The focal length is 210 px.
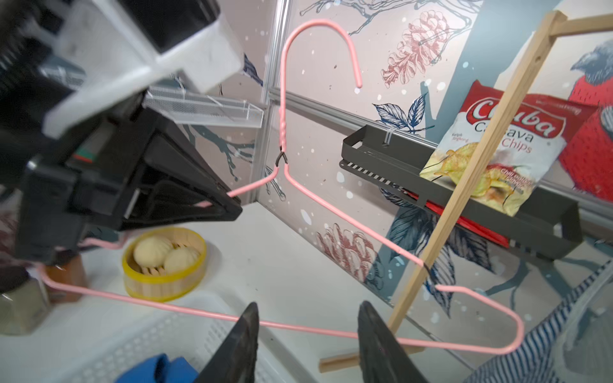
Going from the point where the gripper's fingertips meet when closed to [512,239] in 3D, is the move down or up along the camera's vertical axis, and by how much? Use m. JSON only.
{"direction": "down", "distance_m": 0.023}

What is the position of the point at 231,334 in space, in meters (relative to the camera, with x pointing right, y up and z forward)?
(-0.027, -0.048, 0.075)

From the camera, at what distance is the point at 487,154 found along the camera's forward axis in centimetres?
30.8

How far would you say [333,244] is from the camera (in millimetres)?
754

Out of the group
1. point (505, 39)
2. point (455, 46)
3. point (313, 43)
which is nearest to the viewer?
point (505, 39)

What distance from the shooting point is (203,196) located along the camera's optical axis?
15.8 cm

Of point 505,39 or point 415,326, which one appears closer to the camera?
point 505,39

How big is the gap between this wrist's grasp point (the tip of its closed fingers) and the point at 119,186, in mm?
100

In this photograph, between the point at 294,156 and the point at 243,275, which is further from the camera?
the point at 294,156

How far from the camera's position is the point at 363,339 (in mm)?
78

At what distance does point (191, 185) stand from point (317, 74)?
648 mm

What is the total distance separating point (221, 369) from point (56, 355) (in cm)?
51.8

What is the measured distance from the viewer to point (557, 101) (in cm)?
37.3

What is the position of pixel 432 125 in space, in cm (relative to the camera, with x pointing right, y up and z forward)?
(30.8, 14.6, 52.9)

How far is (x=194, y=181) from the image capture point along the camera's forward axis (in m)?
0.139

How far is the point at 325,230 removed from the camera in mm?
770

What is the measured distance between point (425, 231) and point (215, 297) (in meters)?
0.533

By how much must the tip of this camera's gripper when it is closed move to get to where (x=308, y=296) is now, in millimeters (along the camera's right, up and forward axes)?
(3, -214, 476)

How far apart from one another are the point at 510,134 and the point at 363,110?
338 millimetres

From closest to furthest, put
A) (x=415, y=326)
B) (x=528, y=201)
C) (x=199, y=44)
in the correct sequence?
(x=199, y=44) → (x=528, y=201) → (x=415, y=326)

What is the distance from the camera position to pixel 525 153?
0.353 meters

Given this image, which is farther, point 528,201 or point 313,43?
point 313,43

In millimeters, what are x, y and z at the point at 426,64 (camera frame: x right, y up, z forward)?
(284, 278, 513)

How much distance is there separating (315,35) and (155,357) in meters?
0.791

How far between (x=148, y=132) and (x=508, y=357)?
49.6cm

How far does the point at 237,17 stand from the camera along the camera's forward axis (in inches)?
24.29

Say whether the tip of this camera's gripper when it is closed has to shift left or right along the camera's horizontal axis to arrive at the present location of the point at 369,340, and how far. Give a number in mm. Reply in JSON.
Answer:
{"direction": "right", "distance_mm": 21}
